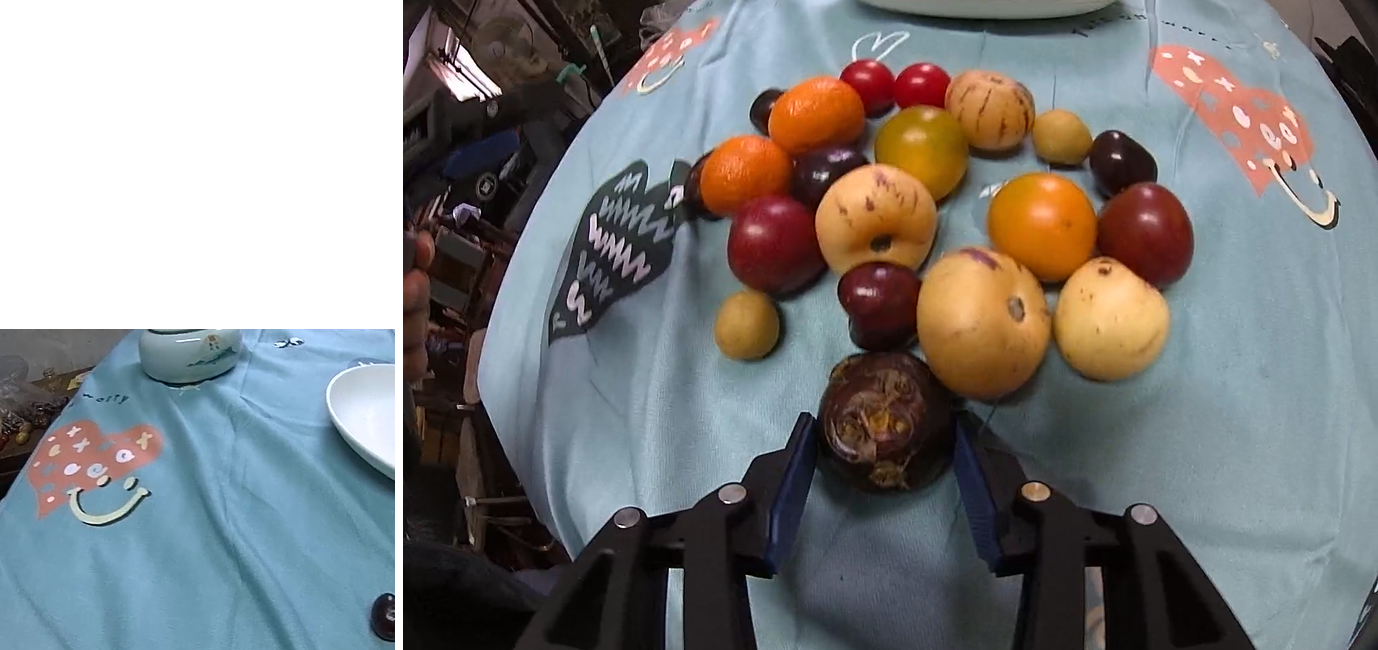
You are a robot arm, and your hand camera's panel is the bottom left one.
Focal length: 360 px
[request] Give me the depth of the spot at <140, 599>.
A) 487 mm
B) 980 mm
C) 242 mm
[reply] C
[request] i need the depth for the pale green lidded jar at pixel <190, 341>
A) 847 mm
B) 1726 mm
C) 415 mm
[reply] C
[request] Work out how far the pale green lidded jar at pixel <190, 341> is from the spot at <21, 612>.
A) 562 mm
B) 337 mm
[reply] B
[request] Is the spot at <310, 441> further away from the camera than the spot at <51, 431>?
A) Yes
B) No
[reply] B
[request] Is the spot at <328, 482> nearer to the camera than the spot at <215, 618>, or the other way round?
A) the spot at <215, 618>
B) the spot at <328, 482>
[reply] A
